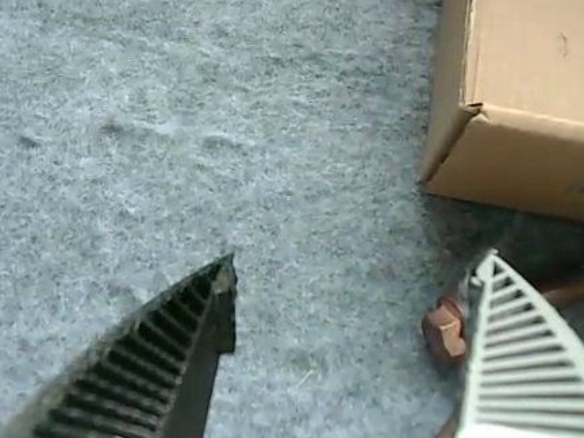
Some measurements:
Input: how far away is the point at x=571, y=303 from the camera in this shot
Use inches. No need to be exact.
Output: It's roughly 7 inches from the lens.
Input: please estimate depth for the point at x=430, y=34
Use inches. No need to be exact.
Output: The point at x=430, y=34 sits about 8 inches away.
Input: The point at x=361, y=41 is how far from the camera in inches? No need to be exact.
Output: Looks like 8 inches.
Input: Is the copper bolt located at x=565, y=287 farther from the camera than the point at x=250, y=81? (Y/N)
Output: N
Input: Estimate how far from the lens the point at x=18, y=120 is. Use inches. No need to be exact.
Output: Depth: 8 inches.
